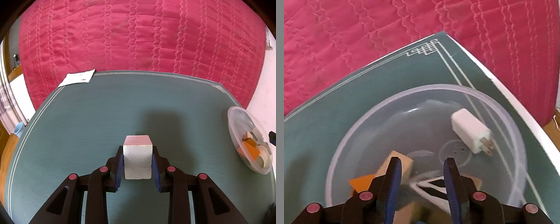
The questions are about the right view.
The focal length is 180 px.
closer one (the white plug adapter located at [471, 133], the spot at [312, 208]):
the spot at [312, 208]
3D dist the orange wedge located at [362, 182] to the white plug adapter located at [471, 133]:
126 millimeters
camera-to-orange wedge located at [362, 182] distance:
171 millimeters
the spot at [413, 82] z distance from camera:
330 millimeters
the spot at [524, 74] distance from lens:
591 millimeters
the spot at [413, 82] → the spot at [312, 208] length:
289 millimeters
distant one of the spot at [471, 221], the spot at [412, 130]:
the spot at [412, 130]
